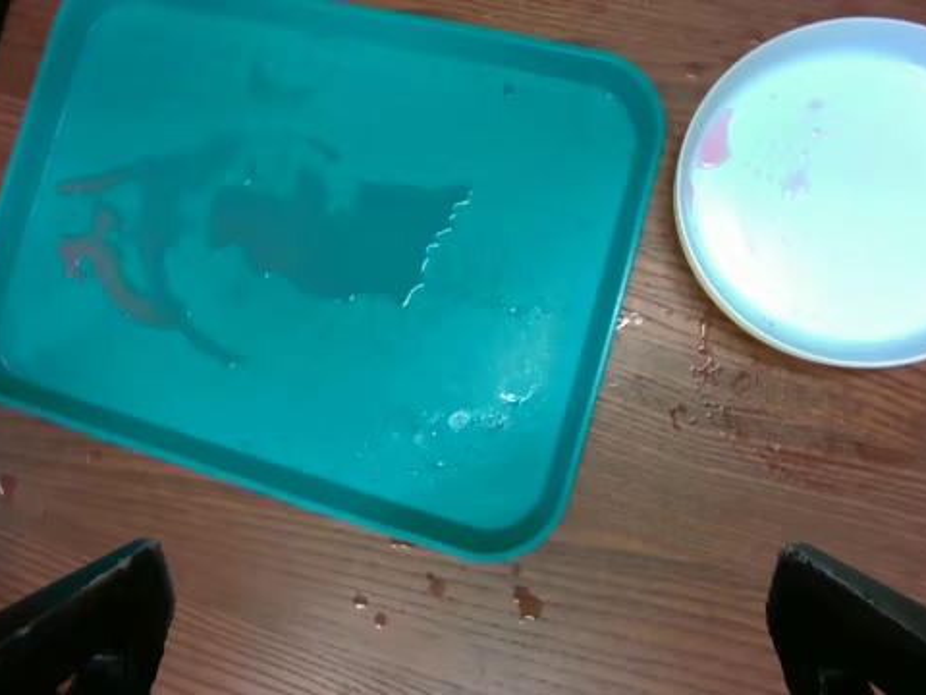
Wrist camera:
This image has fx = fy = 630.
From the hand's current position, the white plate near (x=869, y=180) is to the right.
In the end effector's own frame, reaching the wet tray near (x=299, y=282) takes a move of 107 mm left, 57 mm down and 301 mm forward.
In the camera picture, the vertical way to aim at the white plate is up.
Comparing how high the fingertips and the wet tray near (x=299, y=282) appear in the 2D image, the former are lower.
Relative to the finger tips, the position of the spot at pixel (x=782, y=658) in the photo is lower.
